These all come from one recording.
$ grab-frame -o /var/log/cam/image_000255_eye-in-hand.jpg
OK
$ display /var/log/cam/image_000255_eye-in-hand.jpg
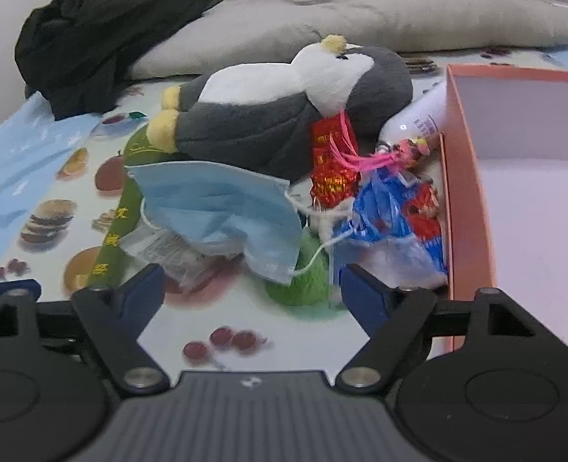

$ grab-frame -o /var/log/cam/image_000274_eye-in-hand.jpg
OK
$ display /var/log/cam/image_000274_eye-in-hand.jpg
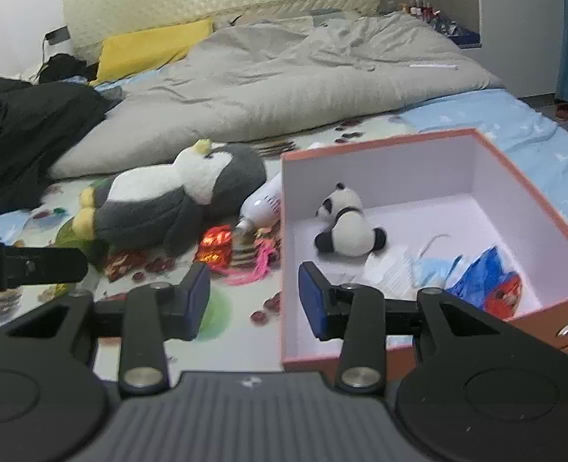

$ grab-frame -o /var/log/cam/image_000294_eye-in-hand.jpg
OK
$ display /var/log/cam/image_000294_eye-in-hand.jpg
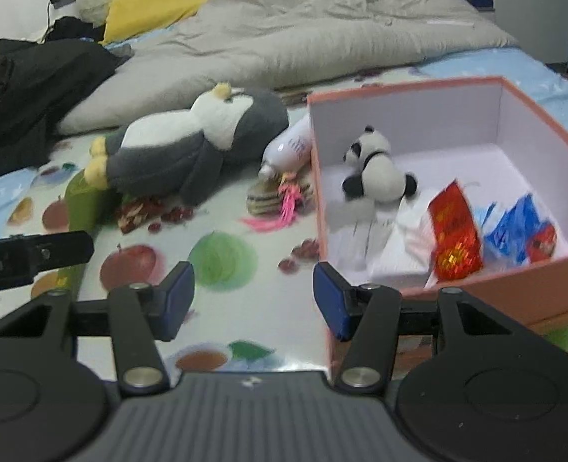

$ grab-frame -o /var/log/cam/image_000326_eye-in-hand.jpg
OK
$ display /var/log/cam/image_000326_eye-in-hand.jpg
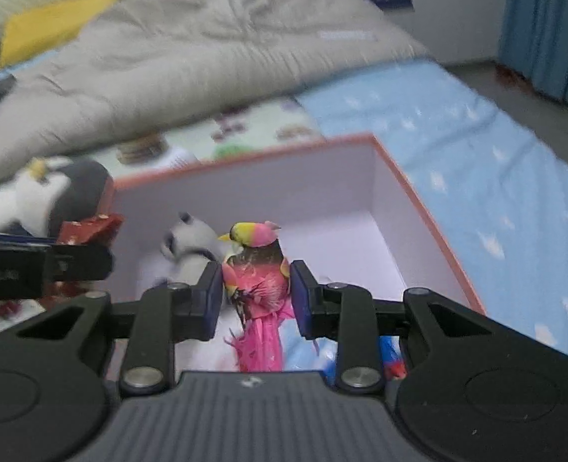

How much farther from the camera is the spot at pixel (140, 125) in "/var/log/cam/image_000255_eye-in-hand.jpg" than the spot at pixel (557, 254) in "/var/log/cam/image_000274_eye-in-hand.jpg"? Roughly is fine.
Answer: 25 centimetres
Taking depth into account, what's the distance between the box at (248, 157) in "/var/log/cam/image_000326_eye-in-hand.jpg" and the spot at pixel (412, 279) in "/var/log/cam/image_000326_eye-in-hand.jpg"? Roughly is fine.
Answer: 22 centimetres
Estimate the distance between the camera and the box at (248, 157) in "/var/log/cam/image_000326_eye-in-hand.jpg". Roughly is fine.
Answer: 40 centimetres
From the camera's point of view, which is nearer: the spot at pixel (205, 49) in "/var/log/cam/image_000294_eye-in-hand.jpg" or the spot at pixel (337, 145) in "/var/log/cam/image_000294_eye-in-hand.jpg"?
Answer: The spot at pixel (337, 145) in "/var/log/cam/image_000294_eye-in-hand.jpg"
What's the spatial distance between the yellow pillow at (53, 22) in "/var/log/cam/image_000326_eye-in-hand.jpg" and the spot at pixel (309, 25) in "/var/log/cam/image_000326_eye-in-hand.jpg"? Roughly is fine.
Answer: 127 centimetres
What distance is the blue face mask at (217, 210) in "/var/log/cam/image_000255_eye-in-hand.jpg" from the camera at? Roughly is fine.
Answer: 32 centimetres
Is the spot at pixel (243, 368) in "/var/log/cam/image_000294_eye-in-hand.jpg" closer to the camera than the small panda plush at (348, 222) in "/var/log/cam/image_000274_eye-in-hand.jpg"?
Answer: Yes
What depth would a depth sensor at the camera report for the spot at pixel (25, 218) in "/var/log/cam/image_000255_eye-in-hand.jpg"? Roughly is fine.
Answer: 47 centimetres
